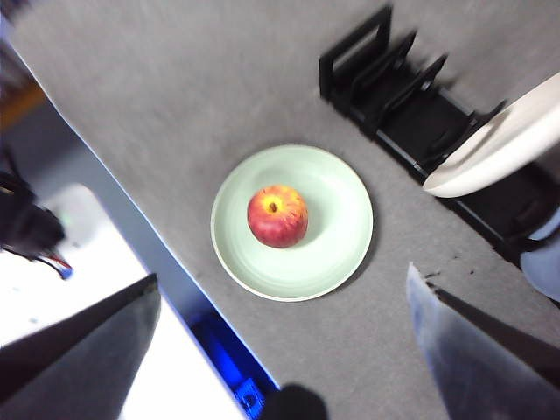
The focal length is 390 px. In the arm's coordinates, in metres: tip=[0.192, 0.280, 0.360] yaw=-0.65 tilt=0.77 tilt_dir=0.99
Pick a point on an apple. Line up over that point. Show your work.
Apple: pixel (276, 210)
Where the gripper would land: (303, 347)
Gap right in the picture ~ -0.027 m
Gap up in the picture ~ 0.141 m
Picture right, in the arm's axes = (cos(yaw), sin(yaw)) = (cos(-0.65), sin(-0.65)) = (0.796, -0.605)
Picture up, in the arm's axes = (-sin(yaw), cos(yaw)) = (0.605, 0.796)
Move = gap right * picture right + gap up * picture up = -0.027 * (0.796, -0.605) + 0.141 * (0.605, 0.796) = (0.064, 0.129) m
Goal = tip + move = (0.192, 0.280) + (0.064, 0.129) = (0.256, 0.409) m
Distance to move = sqrt(0.064**2 + 0.129**2) = 0.144 m
Already lined up (within 0.02 m)? 0.144 >= 0.02, so no
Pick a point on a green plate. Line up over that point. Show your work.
Green plate: pixel (304, 271)
Where the gripper would land: (303, 347)
Gap right in the picture ~ 0.002 m
Gap up in the picture ~ 0.085 m
Picture right, in the arm's axes = (cos(yaw), sin(yaw)) = (cos(-0.65), sin(-0.65)) = (0.796, -0.605)
Picture up, in the arm's axes = (-sin(yaw), cos(yaw)) = (0.605, 0.796)
Move = gap right * picture right + gap up * picture up = 0.002 * (0.796, -0.605) + 0.085 * (0.605, 0.796) = (0.053, 0.066) m
Goal = tip + move = (0.192, 0.280) + (0.053, 0.066) = (0.245, 0.346) m
Distance to move = sqrt(0.053**2 + 0.066**2) = 0.085 m
Already lined up (within 0.02 m)? 0.085 >= 0.02, so no
